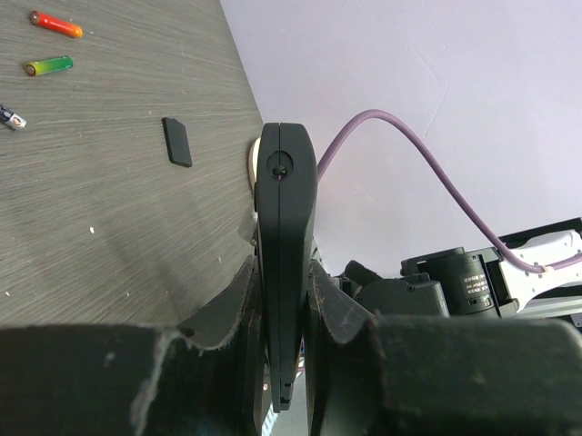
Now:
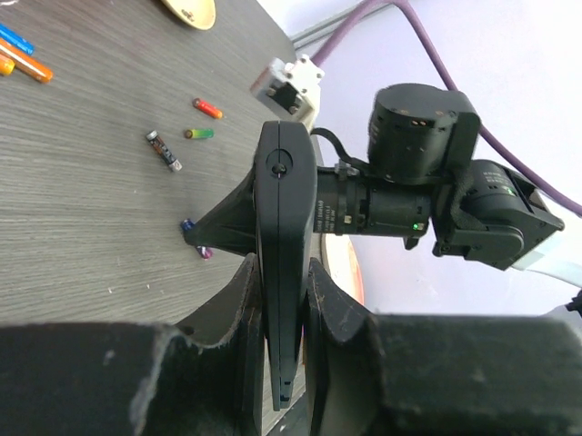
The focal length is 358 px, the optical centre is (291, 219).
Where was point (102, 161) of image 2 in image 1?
out of view
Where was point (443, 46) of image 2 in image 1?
out of view
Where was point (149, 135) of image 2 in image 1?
out of view
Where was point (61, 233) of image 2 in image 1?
out of view
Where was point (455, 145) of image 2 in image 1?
moved
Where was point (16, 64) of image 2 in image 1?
out of view
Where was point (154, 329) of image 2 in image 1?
on the gripper
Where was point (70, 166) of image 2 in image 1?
out of view
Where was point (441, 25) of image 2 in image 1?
out of view
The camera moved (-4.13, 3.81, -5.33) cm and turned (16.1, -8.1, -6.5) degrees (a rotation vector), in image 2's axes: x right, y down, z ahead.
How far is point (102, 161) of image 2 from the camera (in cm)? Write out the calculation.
In image 1: out of view, so can't triangulate
Depth by eye: about 26.9 cm
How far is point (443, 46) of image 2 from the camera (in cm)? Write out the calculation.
In image 1: out of view, so can't triangulate
Depth by eye: about 78.5 cm
